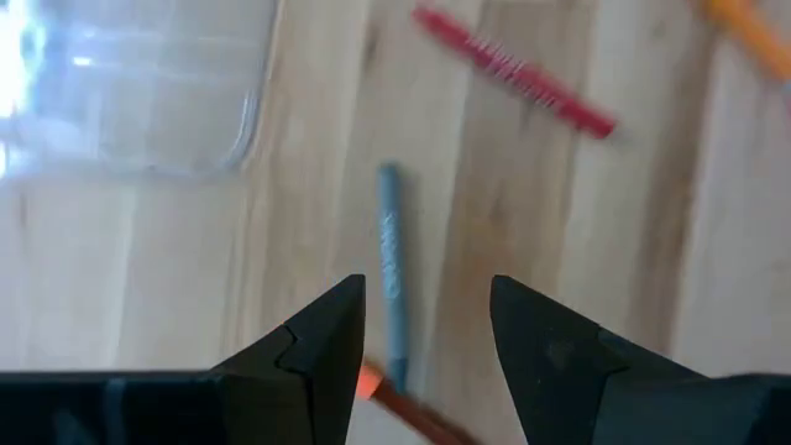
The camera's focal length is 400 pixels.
- I need to point straight at the red crayon at 513,69. How much left/right, how much up/down?
- 3.3 cm right; 6.0 cm up
- fingertips to the grey-blue crayon at 392,275 under 3 cm? Answer yes or no.
- No
- Determine if the end effector, advanced 3 cm along its pointing direction, would still be short of the red crayon at 513,69. Answer yes or no.
- Yes
